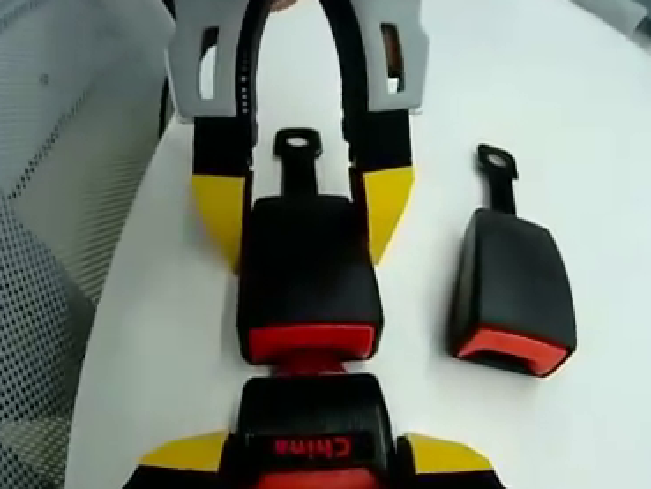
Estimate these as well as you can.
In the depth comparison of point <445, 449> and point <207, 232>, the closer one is point <445, 449>.
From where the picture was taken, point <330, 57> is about 33.0 cm away.
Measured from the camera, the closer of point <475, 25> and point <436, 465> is point <436, 465>.
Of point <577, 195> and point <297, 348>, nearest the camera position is point <297, 348>.
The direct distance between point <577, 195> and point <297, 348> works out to 23.6 cm.
